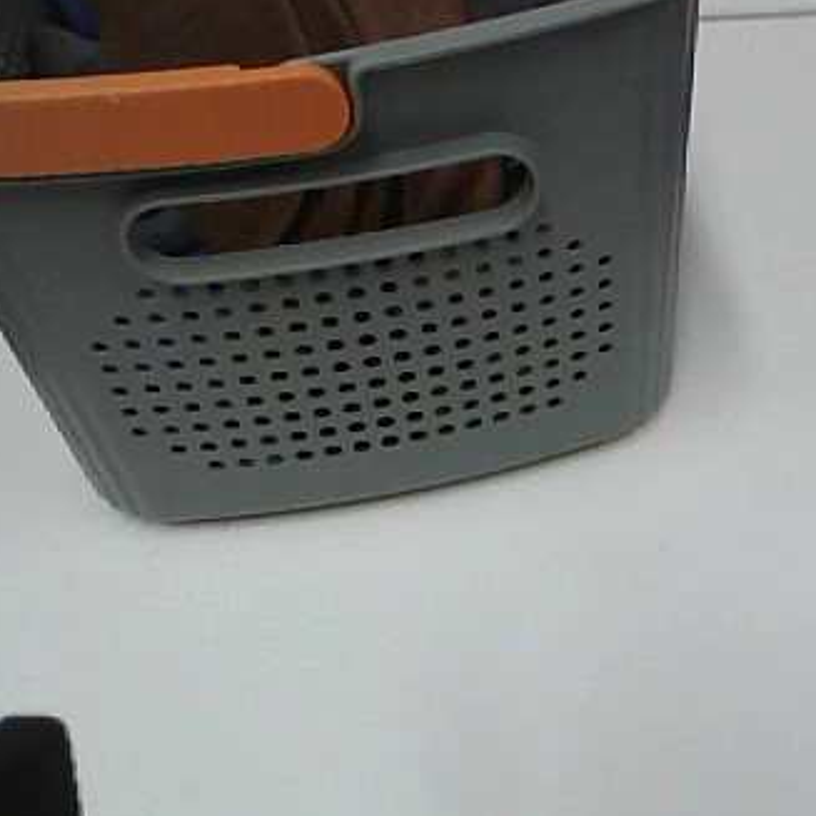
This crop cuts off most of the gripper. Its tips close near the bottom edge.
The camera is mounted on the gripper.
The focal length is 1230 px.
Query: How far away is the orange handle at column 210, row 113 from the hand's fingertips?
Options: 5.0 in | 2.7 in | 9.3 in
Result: 9.3 in
